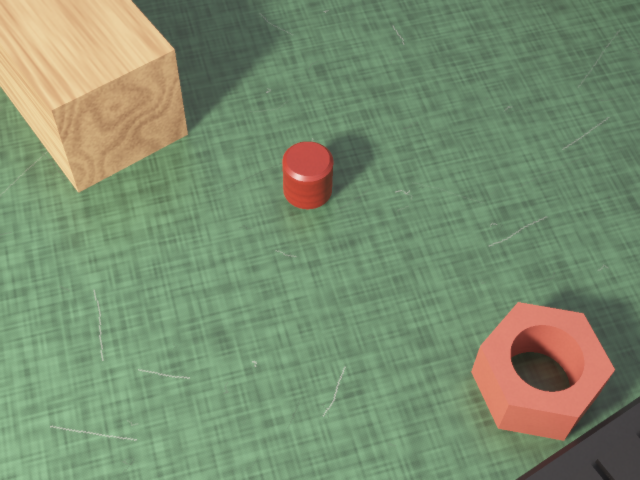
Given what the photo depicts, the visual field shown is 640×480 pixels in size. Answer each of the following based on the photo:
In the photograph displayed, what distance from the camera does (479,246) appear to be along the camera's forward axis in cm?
36.5

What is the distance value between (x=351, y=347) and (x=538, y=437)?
71 mm

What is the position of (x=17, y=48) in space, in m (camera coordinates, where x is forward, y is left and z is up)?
(0.351, 0.111, 0.070)

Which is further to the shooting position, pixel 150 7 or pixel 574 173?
pixel 150 7

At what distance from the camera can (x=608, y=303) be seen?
13.88 inches

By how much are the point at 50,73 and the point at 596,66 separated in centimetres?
22.9

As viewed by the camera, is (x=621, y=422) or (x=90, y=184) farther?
(x=90, y=184)

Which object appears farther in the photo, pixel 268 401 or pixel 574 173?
pixel 574 173

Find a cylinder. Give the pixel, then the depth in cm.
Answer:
[307, 175], 35.6 cm

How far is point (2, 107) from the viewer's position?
1.309ft

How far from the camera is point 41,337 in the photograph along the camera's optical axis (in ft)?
1.120

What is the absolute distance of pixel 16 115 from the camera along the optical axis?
15.62 inches

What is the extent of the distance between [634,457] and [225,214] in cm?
17.1

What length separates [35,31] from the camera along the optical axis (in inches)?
14.00

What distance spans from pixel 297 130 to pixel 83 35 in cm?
9.3

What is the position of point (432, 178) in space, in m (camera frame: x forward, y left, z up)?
(0.383, -0.045, 0.025)

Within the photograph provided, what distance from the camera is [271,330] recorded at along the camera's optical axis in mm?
344

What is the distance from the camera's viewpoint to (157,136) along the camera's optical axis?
381 mm
